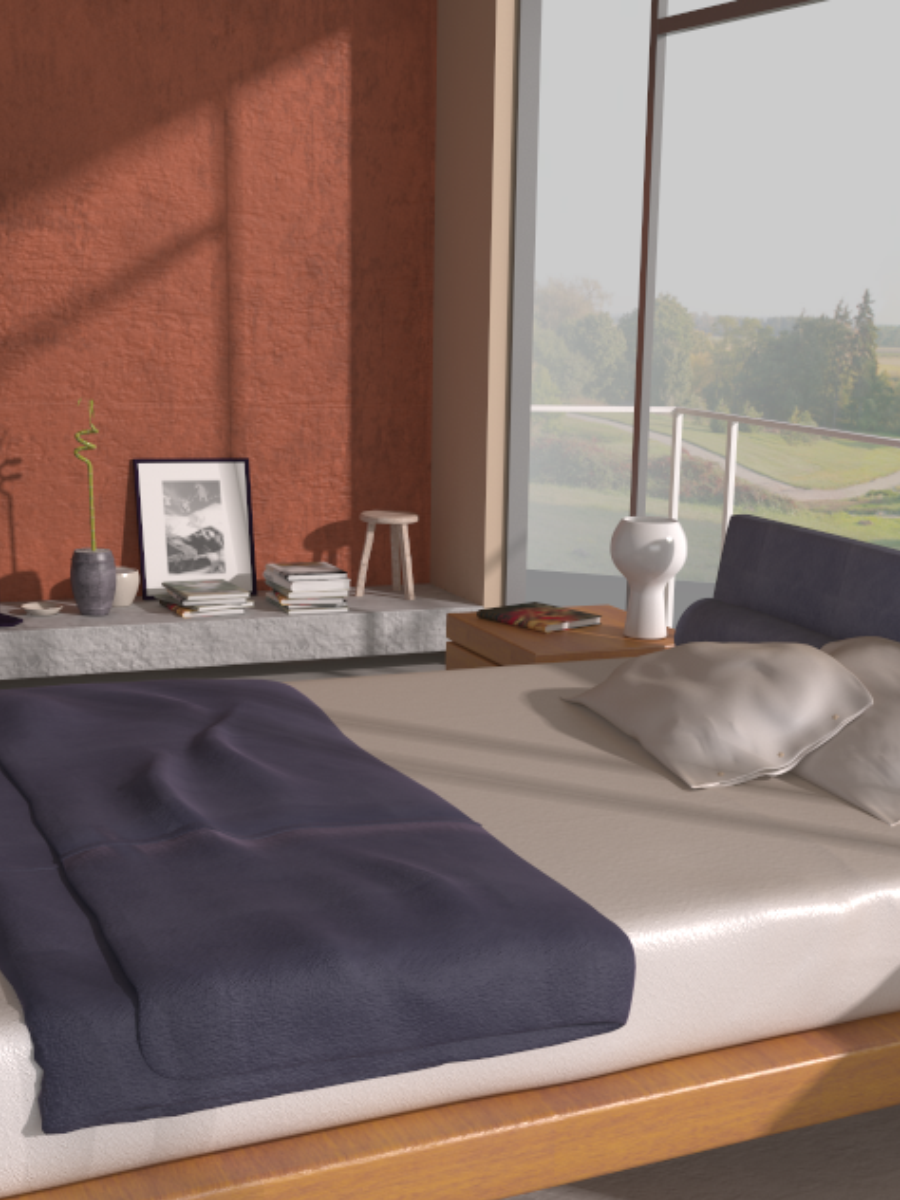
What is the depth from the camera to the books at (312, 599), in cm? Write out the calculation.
Edge pixels: (271, 598), (346, 600)
Physical span across the line of sight ≈ 29.7 cm
Span in the image = sqrt((346 - 271)^2 + (600 - 598)^2) = 75 px
Focal length ≈ 1680 px
Depth = focal length * physical span / span in the image = 1680 * 29.7 / 75 = 665.3 cm
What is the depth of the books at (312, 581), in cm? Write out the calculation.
Edge pixels: (263, 579), (350, 581)
Physical span across the line of sight ≈ 34.5 cm
Span in the image = sqrt((350 - 263)^2 + (581 - 579)^2) = 87 px
Depth = focal length * physical span / span in the image = 1680 * 34.5 / 87 = 666.2 cm
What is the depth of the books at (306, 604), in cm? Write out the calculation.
Edge pixels: (269, 601), (347, 605)
Physical span across the line of sight ≈ 31.5 cm
Span in the image = sqrt((347 - 269)^2 + (605 - 601)^2) = 78 px
Depth = focal length * physical span / span in the image = 1680 * 31.5 / 78 = 678.5 cm
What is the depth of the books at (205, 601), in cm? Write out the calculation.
Edge pixels: (158, 601), (252, 604)
Physical span across the line of sight ≈ 36.6 cm
Span in the image = sqrt((252 - 158)^2 + (604 - 601)^2) = 94 px
Depth = focal length * physical span / span in the image = 1680 * 36.6 / 94 = 654.1 cm
